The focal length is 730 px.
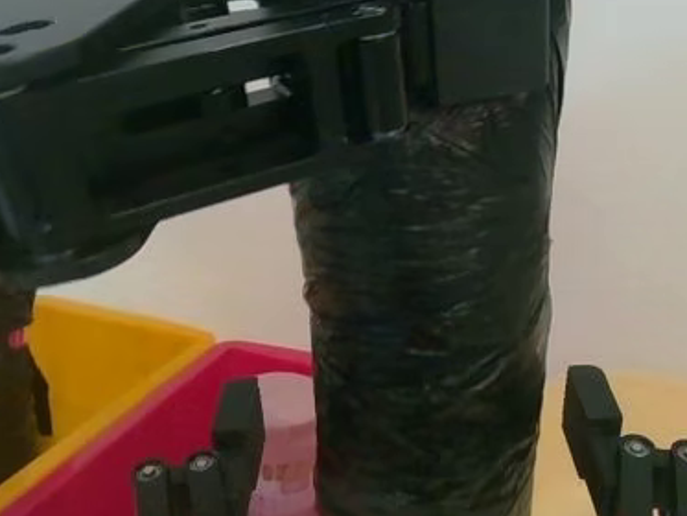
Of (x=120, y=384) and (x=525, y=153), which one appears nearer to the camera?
(x=525, y=153)

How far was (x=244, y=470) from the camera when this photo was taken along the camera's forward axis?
0.447 feet

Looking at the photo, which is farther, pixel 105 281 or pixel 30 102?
pixel 105 281

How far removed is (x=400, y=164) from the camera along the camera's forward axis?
0.109 metres

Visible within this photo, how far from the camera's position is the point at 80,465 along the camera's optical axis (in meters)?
0.322

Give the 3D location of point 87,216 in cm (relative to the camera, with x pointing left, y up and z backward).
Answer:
(3.2, 0.5, -9.2)

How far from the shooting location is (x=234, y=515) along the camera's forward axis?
4.87 inches

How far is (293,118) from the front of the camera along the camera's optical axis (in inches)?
4.13

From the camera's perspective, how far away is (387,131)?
0.104m

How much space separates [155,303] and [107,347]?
0.319ft

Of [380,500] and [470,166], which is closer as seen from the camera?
[470,166]

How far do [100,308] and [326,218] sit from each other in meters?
0.385

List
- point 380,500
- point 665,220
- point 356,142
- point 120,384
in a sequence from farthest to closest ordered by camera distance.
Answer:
point 120,384 > point 665,220 > point 380,500 > point 356,142

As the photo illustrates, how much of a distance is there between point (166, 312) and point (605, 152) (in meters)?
0.334

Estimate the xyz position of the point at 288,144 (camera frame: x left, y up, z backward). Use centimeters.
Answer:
(0.8, 1.6, -10.4)

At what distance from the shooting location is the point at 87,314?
0.463 m

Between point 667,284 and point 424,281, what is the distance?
1.124 ft

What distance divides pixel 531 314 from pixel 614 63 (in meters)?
0.299

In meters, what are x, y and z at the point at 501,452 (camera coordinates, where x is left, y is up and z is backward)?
(-0.030, -0.037, -0.136)

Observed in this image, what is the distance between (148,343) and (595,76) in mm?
304

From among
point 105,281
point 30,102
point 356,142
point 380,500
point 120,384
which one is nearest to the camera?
point 30,102

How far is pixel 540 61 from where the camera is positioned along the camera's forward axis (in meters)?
0.104

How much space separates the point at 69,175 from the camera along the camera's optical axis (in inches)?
3.53
